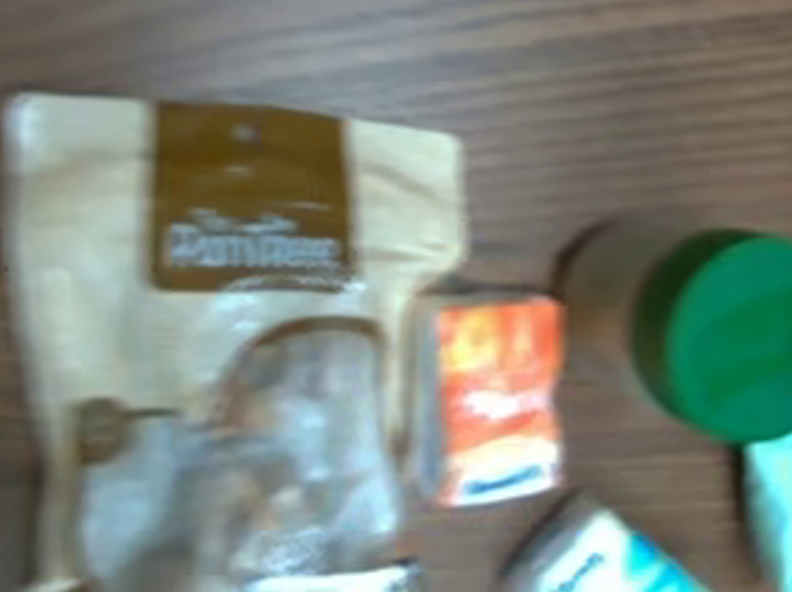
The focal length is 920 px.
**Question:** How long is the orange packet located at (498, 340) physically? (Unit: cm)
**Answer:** 7.2 centimetres

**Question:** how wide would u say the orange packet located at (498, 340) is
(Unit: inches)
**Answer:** 1.8 inches

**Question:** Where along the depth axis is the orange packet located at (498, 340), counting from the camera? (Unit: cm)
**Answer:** 31.9 centimetres

